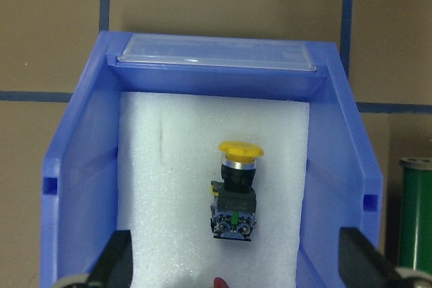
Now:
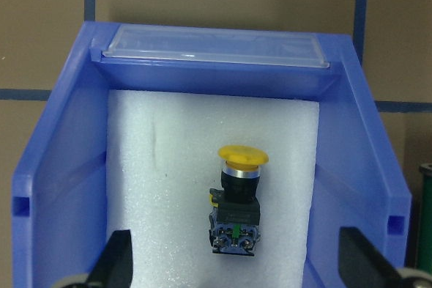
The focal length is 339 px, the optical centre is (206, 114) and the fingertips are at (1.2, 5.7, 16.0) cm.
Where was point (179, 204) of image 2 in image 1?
[183, 195]
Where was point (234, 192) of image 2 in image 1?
[233, 182]
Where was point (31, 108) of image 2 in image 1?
[50, 108]
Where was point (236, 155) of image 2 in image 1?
[234, 149]
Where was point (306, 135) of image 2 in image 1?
[298, 132]
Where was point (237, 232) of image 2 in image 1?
[236, 219]
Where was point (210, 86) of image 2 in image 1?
[212, 88]
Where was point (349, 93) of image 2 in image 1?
[333, 93]
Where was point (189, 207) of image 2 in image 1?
[192, 198]
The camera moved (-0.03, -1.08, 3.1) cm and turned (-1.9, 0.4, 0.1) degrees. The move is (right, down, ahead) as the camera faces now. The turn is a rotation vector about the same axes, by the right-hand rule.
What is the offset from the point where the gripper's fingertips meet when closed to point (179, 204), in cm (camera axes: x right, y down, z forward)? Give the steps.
In image 1: (183, 195)
Lens distortion: small
Without the rotation = (183, 195) rotated by (1.9, -0.4, -0.1) degrees = (181, 183)
Disparity in y = 183 - 204 = -21 px
Pixels from centre = 183 - 114 = 69 px
Depth = (focal length × move down - pixels from centre × move ahead) / disparity = (339 × (-1.08) - 69 × 3.1) / (-21) = (-366.12 - 213.9) / (-21) = -580.02 / (-21) = 27.6 cm
Right of the camera = (x - centre x) × depth / focal length = (179 - 206) × 27.6 / 339 = -2.2 cm
Down from the camera = (y - centre y) × depth / focal length = (204 - 114) × 27.6 / 339 = 7.3 cm
Offset = (right, down, depth) - fingertips = (-2.2, 7.3, 27.6) - (1.2, 5.7, 16.0) = (-3.4, 1.6, 11.6) cm
Between the fingers? no
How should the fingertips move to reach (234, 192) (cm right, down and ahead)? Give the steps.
In image 1: (233, 182)
Lens distortion: small
Without the rotation = (233, 182) rotated by (1.9, -0.4, -0.1) degrees = (231, 170)
Disparity in y = 170 - 192 = -22 px
Pixels from centre = 170 - 114 = 56 px
Depth = (focal length × move down - pixels from centre × move ahead) / disparity = (339 × (-1.08) - 56 × 3.1) / (-22) = (-366.12 - 173.6) / (-22) = -539.72 / (-22) = 24.5 cm
Right of the camera = (x - centre x) × depth / focal length = (234 - 206) × 24.5 / 339 = 2.0 cm
Down from the camera = (y - centre y) × depth / focal length = (192 - 114) × 24.5 / 339 = 5.6 cm
Offset = (right, down, depth) - fingertips = (2.0, 5.6, 24.5) - (1.2, 5.7, 16.0) = (0.8, -0.1, 8.5) cm
Between the fingers? no
